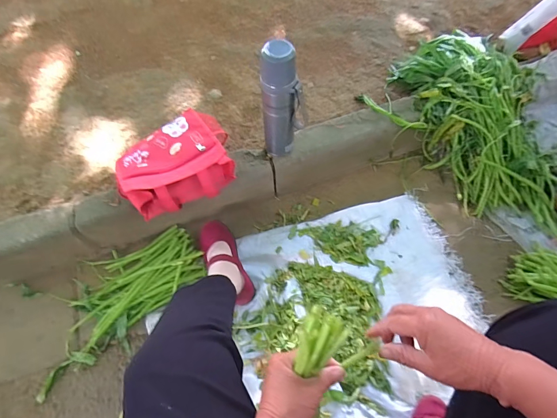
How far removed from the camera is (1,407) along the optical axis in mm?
710

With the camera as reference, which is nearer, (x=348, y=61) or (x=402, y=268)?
(x=402, y=268)

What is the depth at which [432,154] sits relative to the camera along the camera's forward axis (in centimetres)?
96.5

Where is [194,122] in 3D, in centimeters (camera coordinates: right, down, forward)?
(-21.3, -21.7, 83.0)

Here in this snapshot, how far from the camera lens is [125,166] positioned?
0.777 m

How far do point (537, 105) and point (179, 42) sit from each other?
45.26 inches

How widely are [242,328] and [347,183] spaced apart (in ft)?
1.610

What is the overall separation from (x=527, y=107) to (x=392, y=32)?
48.0cm

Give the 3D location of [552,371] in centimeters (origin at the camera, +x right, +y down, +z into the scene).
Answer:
(24.7, 14.7, 30.2)

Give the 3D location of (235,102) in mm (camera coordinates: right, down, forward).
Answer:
(-130, -320, 986)

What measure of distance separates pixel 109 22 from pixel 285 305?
45.37 inches

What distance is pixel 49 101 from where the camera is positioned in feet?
3.306

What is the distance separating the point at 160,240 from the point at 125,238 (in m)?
0.092

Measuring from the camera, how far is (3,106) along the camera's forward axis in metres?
0.999

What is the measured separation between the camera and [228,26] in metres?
1.161

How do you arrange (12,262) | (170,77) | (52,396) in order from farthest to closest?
(170,77) > (12,262) > (52,396)

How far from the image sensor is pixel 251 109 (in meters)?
0.973

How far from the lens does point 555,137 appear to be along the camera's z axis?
100.7cm

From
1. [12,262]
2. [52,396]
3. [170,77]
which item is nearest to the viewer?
[52,396]

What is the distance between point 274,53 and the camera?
0.620 m

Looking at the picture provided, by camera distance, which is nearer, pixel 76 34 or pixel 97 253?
pixel 97 253

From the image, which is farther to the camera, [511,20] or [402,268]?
[511,20]

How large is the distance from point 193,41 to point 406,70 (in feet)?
2.307
